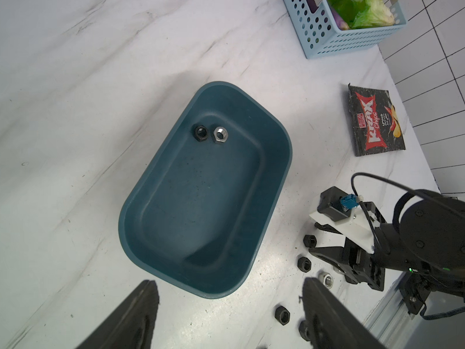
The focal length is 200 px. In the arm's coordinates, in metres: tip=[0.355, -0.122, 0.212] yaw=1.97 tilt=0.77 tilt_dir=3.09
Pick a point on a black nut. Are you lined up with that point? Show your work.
Black nut: at (282, 313)
Going straight down, the gripper lands at: (170, 244)
Gap right in the picture ≈ 0.176 m
Gap up in the picture ≈ -0.103 m
Picture right, in the arm's axes = (cos(yaw), sin(yaw)) = (cos(1.97), sin(1.97)) = (-0.389, 0.921)
Picture up, in the arm's axes = (-sin(yaw), cos(yaw)) = (-0.921, -0.389)
Move = gap right · picture right + gap up · picture up = 0.176 · (-0.389, 0.921) + (-0.103) · (-0.921, -0.389) = (0.026, 0.202) m
Goal = tip + move = (0.355, -0.122) + (0.026, 0.202) = (0.381, 0.080) m
Length of the move = √(0.026² + 0.202²) = 0.204 m
Lined up (within 0.02 m)? 0.204 ≥ 0.02, so no
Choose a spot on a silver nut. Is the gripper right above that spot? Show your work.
Silver nut: at (219, 133)
Going straight down, the gripper lands at: (170, 244)
Gap right in the picture ≈ 0.069 m
Gap up in the picture ≈ 0.160 m
Picture right, in the arm's axes = (cos(yaw), sin(yaw)) = (cos(1.97), sin(1.97)) = (-0.389, 0.921)
Picture up, in the arm's axes = (-sin(yaw), cos(yaw)) = (-0.921, -0.389)
Move = gap right · picture right + gap up · picture up = 0.069 · (-0.389, 0.921) + 0.160 · (-0.921, -0.389) = (-0.174, 0.001) m
Goal = tip + move = (0.355, -0.122) + (-0.174, 0.001) = (0.181, -0.121) m
Length of the move = √((-0.174)² + 0.001²) = 0.174 m
Lined up (within 0.02 m)? 0.174 ≥ 0.02, so no
